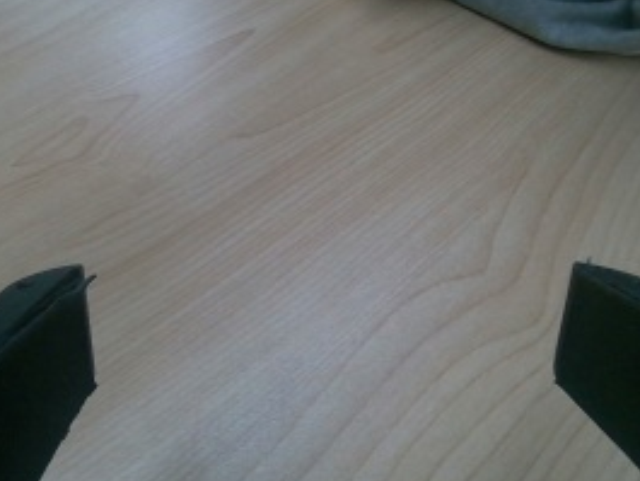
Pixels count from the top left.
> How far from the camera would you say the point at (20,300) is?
73 mm.
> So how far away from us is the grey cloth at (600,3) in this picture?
275 mm.
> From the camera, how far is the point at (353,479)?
151 mm.
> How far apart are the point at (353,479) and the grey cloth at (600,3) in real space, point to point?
257 mm.
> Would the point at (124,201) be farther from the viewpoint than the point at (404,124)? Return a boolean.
False
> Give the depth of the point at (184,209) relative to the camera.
197 mm.
